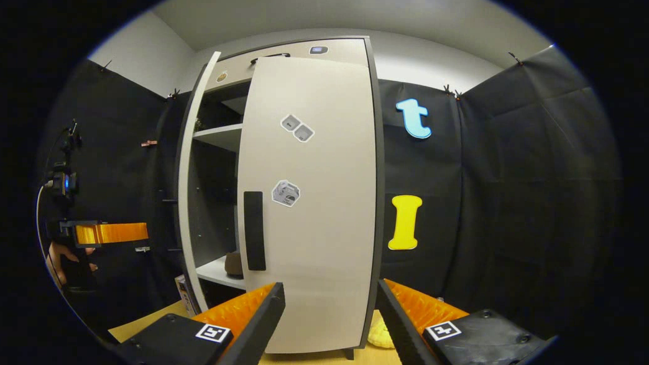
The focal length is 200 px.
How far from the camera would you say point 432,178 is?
94.5 cm

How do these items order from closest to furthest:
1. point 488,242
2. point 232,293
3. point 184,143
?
point 184,143, point 232,293, point 488,242

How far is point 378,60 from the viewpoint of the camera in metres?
1.024

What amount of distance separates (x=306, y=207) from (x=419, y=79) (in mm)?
1182

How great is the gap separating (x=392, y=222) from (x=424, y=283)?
0.509 m

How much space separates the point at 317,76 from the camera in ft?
1.279

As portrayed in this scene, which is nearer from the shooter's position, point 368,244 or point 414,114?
point 368,244

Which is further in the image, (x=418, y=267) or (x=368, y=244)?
(x=418, y=267)

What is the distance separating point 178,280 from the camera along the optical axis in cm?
45.6

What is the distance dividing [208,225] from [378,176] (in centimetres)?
54.3

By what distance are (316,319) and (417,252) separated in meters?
0.820

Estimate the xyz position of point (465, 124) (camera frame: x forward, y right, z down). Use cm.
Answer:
(85.3, 78.7, -39.2)

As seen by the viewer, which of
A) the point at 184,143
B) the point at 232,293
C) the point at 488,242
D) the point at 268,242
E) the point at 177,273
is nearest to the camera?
the point at 268,242

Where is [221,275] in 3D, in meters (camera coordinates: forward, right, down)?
(0.448, -0.297, 0.293)

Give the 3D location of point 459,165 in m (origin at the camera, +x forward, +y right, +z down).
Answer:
(0.907, 0.750, -0.126)

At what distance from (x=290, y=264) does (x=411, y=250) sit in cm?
86.3

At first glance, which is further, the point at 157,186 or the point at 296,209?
the point at 157,186

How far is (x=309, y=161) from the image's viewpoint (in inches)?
14.81

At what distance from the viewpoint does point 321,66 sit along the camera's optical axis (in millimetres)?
393

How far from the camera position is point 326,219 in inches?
14.72

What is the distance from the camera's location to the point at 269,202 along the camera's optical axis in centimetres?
36.4

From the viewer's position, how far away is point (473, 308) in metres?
0.645

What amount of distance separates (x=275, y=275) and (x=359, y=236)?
7.82 inches
